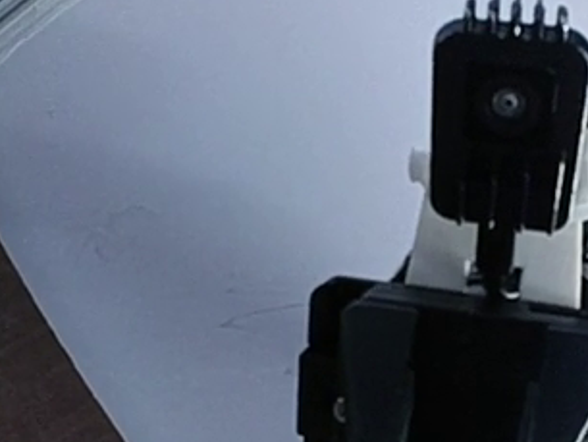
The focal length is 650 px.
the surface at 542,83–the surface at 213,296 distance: 528 millimetres
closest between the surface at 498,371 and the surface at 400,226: the surface at 498,371
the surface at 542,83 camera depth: 132 millimetres
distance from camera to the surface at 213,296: 633 millimetres
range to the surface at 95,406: 561 millimetres
